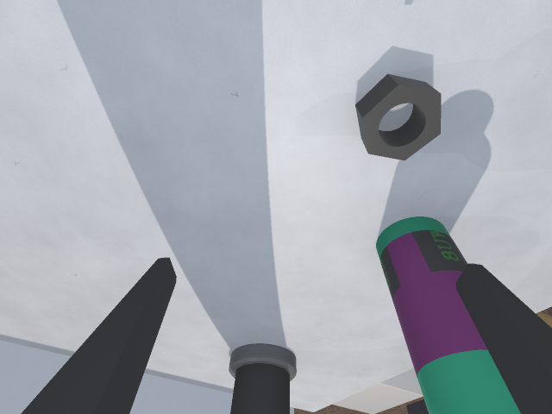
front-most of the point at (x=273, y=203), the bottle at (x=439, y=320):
The bottle at (x=439, y=320).
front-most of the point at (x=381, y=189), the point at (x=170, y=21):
The point at (x=170, y=21).
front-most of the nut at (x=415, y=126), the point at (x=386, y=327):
The nut at (x=415, y=126).
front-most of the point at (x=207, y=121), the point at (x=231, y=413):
The point at (x=207, y=121).
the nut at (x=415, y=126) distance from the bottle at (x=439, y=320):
11 centimeters.
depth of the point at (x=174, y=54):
15 centimeters.
